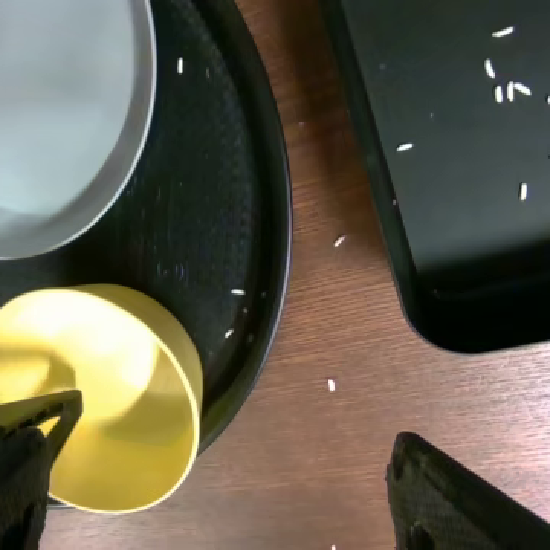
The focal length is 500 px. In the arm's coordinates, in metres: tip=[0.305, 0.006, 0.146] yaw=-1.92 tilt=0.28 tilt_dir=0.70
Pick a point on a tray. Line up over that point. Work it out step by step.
Tray: at (500, 291)
Going straight down, the gripper lands at: (292, 267)
Offset right in the picture ≈ 0.089 m
Offset up in the picture ≈ -0.007 m
Picture right, in the arm's axes = (cos(yaw), sin(yaw)) = (cos(-1.92), sin(-1.92)) = (-0.342, -0.940)
Picture up, in the arm's axes = (-sin(yaw), cos(yaw)) = (0.940, -0.342)
Move = offset right × picture right + offset up × picture up = 0.089 × (-0.342, -0.940) + (-0.007) × (0.940, -0.342) = (-0.037, -0.081) m
Target = tip + move = (0.305, 0.006) + (-0.037, -0.081) = (0.268, -0.075) m
Length of the move = √((-0.037)² + (-0.081)²) = 0.089 m
Lined up before the move (within 0.02 m)? 0.089 ≥ 0.02, so no
